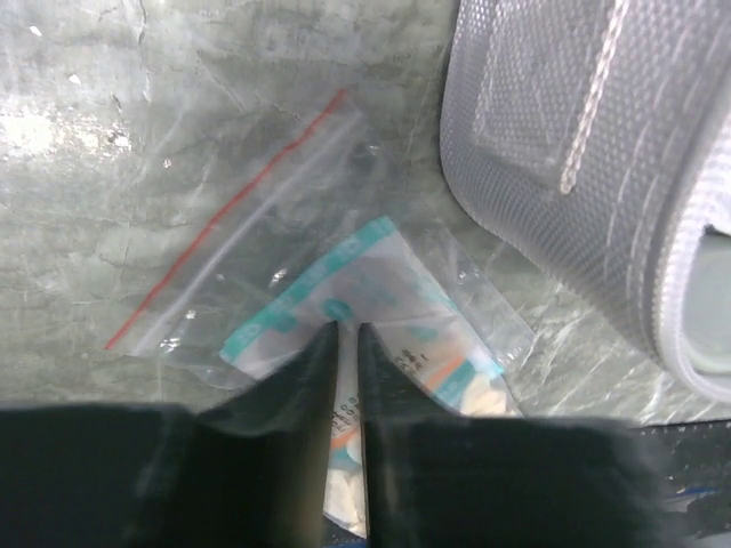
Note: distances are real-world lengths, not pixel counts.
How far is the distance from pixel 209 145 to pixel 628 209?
0.096 metres

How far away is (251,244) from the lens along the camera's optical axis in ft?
0.428

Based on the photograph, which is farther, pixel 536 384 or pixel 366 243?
pixel 536 384

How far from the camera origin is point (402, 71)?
118 millimetres

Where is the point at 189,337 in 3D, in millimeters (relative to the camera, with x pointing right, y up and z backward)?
(-55, -19, -140)

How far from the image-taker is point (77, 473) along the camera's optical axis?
0.031 metres

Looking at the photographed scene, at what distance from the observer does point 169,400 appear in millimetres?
149

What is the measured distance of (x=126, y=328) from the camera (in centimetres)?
13.3

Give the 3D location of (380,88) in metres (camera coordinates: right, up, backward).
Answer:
(0.005, 0.050, -0.119)

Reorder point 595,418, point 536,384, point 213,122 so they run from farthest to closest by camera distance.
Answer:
point 595,418, point 536,384, point 213,122

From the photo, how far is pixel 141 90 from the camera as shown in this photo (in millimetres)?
104

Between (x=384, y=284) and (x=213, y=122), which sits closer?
(x=213, y=122)

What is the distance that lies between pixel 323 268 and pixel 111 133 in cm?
6.7

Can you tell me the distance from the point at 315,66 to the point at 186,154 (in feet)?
0.130

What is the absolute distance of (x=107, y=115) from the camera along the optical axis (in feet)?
0.343

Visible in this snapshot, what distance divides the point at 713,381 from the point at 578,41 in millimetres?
60

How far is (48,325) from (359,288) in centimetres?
9.1

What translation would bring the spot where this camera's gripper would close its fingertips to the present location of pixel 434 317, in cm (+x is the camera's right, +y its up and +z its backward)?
(3.1, 0.3, -0.7)

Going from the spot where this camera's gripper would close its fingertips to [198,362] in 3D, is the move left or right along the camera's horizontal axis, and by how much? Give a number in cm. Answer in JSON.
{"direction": "left", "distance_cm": 4.8}

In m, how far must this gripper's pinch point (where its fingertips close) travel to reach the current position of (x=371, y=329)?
0.017

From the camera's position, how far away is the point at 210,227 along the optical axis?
125 mm

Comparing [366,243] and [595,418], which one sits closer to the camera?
[366,243]

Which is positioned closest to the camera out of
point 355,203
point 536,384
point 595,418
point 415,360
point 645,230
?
point 645,230

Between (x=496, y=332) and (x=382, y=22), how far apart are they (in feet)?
0.386

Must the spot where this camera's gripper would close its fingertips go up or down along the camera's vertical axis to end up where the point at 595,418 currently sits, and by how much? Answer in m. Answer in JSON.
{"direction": "down", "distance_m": 0.055}

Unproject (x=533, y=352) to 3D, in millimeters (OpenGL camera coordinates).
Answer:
(72, -32, -189)

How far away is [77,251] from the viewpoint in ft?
0.387
